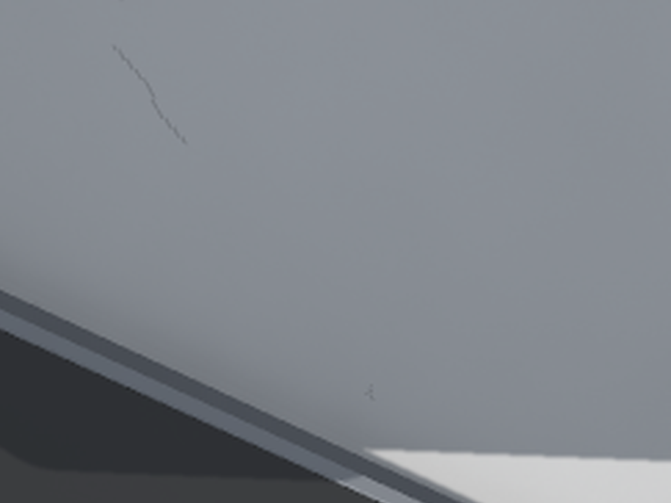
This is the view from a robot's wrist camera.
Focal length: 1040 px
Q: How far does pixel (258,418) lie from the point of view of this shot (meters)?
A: Its depth is about 0.160 m.
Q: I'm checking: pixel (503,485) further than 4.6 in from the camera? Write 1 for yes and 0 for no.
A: 1
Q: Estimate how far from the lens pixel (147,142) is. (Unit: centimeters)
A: It's 15.3 cm away.
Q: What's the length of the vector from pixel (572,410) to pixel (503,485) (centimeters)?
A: Around 1.7 cm.
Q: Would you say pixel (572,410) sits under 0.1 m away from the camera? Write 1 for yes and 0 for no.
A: 0
